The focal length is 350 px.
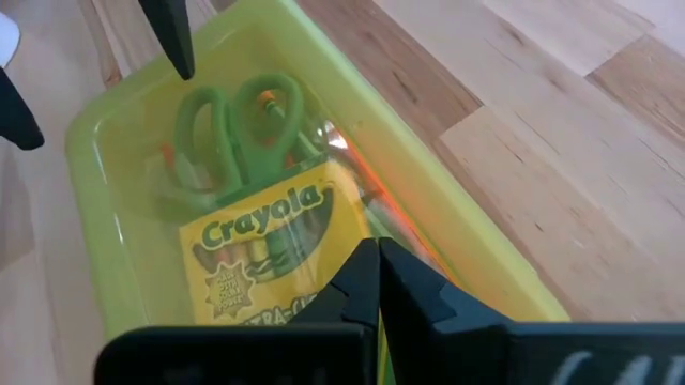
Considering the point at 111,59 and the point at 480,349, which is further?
the point at 111,59

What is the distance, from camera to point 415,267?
0.082 meters

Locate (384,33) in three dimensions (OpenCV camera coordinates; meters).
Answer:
(0.020, -0.092, 0.199)

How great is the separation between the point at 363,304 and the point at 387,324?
2.8 cm

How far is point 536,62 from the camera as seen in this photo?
17.0 cm

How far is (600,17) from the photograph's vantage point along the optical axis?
0.558ft

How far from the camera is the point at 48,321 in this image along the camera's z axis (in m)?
0.187

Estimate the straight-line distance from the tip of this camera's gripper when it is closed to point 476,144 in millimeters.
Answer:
84

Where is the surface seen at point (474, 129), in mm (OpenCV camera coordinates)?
(60, -31, 166)

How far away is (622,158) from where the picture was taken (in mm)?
146

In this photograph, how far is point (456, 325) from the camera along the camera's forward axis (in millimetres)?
57

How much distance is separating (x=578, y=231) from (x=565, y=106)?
60mm

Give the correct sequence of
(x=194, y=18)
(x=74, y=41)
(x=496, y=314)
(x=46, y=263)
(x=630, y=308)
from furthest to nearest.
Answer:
(x=74, y=41)
(x=194, y=18)
(x=46, y=263)
(x=630, y=308)
(x=496, y=314)

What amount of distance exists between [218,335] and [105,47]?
1.014ft

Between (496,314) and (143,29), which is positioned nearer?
(496,314)

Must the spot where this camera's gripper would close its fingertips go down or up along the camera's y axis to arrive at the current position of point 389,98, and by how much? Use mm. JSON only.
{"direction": "up", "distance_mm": 68}

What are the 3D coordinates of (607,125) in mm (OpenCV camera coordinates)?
(114, -30, 152)

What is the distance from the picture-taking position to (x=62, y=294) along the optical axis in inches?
7.53

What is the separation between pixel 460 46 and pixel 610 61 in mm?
69

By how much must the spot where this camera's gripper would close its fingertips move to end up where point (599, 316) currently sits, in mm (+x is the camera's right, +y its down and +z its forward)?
(84, 28, 20)

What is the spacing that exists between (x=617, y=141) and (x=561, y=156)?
0.023 m

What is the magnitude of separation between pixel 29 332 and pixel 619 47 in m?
0.338

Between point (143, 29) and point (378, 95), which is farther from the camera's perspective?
point (143, 29)

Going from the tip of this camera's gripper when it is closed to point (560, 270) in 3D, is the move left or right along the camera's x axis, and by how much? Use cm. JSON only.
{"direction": "right", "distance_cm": 7.3}

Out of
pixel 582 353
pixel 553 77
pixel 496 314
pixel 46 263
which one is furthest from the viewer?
pixel 46 263

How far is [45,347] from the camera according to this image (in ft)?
0.599

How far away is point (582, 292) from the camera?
0.133m
